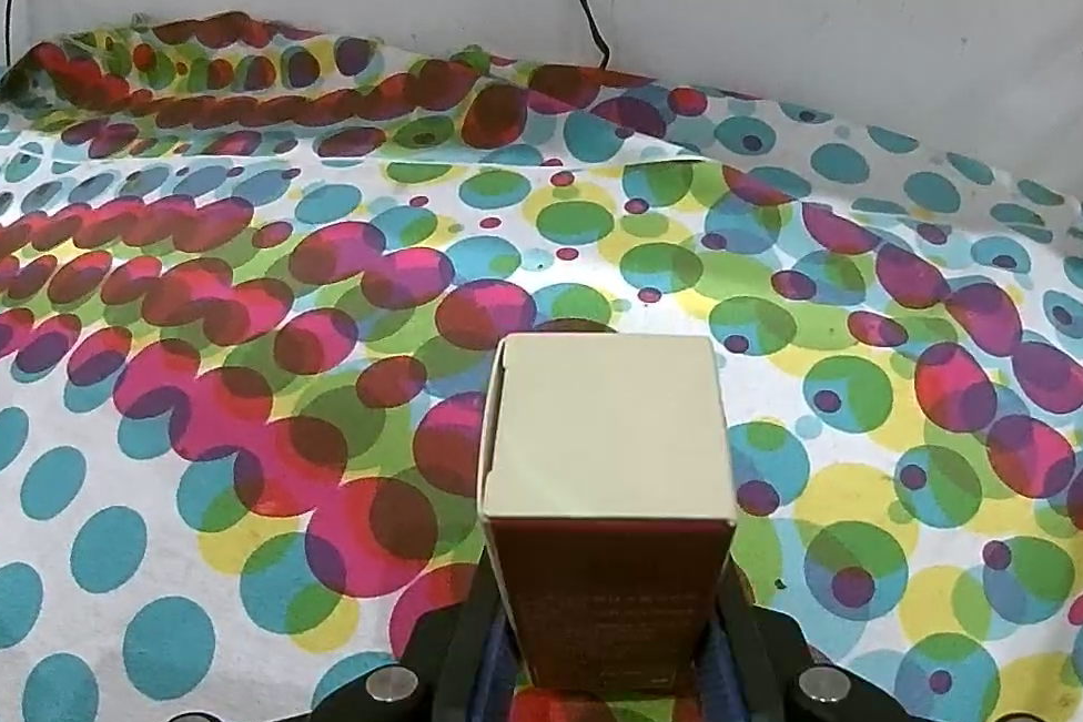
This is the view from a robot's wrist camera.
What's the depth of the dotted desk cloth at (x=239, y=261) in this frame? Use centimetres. Roughly 20.1 centimetres.
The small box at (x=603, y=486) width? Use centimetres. Roughly 2.7 centimetres.
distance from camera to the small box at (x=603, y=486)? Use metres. Roughly 0.073 metres.
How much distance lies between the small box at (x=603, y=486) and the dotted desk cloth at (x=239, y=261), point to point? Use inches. Roughly 7.2 inches.
